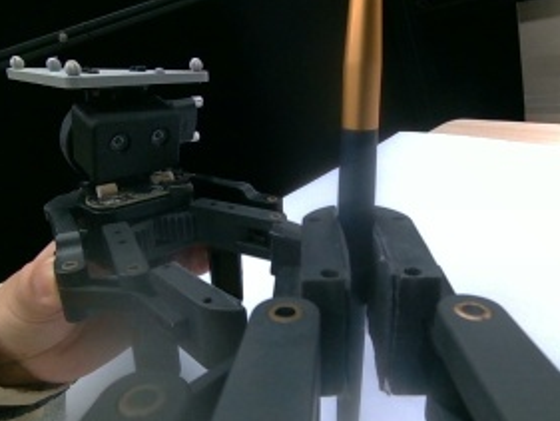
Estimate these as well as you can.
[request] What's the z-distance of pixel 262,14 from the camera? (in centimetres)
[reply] 130.6 centimetres
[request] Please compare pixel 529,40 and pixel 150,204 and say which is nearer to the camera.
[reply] Pixel 150,204
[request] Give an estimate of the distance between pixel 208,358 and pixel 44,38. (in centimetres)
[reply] 118.4 centimetres
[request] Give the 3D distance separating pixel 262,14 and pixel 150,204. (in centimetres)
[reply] 124.5 centimetres
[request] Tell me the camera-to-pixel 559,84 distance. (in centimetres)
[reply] 150.0 centimetres
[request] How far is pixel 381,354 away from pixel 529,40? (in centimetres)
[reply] 181.3 centimetres
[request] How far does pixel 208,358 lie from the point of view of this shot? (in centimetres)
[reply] 12.7 centimetres
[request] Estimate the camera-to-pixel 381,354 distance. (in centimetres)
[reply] 8.6 centimetres
